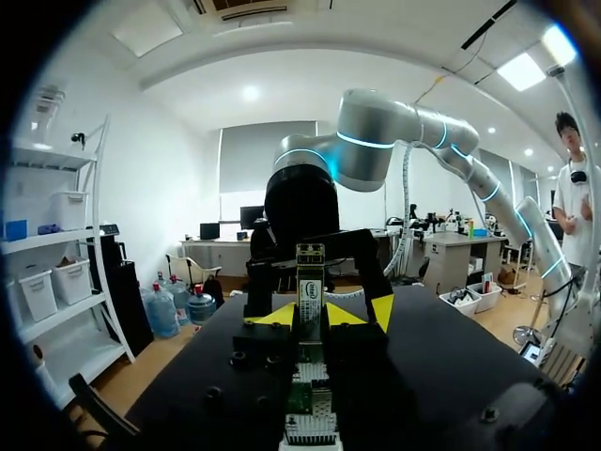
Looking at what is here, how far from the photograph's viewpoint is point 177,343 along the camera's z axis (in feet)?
3.876

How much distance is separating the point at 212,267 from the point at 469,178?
3.585m

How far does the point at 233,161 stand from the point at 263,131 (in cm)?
70.6

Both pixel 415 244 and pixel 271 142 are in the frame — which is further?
pixel 271 142

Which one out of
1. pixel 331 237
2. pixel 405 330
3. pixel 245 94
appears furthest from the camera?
pixel 245 94

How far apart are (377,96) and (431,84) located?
2368mm

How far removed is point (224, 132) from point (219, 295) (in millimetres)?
2704

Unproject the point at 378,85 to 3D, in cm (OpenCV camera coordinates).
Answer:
(82.4, -172.9, 179.0)

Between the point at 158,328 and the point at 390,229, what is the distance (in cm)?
296.5

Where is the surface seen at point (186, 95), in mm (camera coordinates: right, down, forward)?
(-1540, -1675, 1671)

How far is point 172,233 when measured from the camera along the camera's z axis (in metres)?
2.205

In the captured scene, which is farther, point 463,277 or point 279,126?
point 279,126

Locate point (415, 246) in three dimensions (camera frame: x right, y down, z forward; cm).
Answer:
(127.5, 20.4, 214.3)

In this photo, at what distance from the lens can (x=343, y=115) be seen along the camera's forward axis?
0.862 ft

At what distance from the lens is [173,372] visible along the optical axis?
0.221 metres

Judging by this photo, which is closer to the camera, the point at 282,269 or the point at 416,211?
the point at 282,269

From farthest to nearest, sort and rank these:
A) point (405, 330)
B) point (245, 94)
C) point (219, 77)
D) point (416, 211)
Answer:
point (416, 211) → point (245, 94) → point (219, 77) → point (405, 330)

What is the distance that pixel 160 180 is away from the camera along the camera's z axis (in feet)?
6.295

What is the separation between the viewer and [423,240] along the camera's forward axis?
6.144 ft

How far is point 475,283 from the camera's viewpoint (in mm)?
1644

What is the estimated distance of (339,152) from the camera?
0.968 feet

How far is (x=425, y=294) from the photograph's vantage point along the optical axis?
21.85 inches

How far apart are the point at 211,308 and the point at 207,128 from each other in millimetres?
2960
